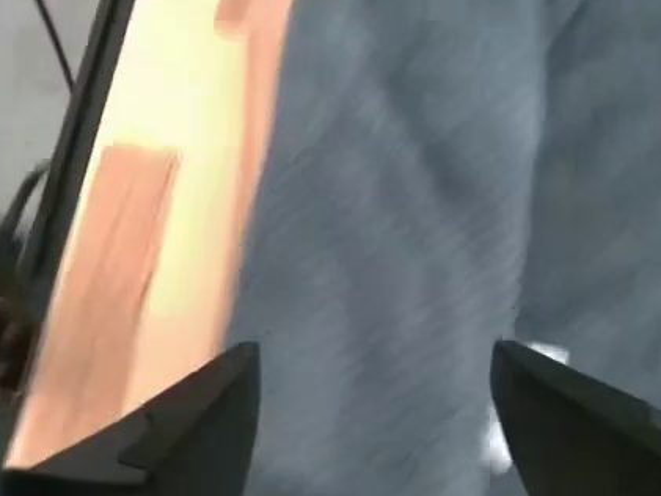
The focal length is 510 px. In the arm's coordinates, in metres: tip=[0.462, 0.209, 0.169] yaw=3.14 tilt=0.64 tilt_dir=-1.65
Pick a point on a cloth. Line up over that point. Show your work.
Cloth: at (553, 154)
Going straight down, the gripper lands at: (343, 401)
Gap right in the picture ≈ 0.116 m
Gap up in the picture ≈ 0.133 m
Picture right, in the arm's axes = (cos(yaw), sin(yaw)) = (cos(3.14), sin(3.14)) = (-1.000, 0.002)
Picture up, in the arm's axes = (-sin(yaw), cos(yaw)) = (-0.002, -1.000)
Move = gap right × picture right + gap up × picture up = 0.116 × (-1.000, 0.002) + 0.133 × (-0.002, -1.000) = (-0.116, -0.133) m
New position = tip + move = (0.462, 0.209) + (-0.116, -0.133) = (0.346, 0.076) m
Distance to move = √((-0.116)² + (-0.133)²) = 0.176 m
Already lined up (within 0.02 m)? 0.176 ≥ 0.02, so no
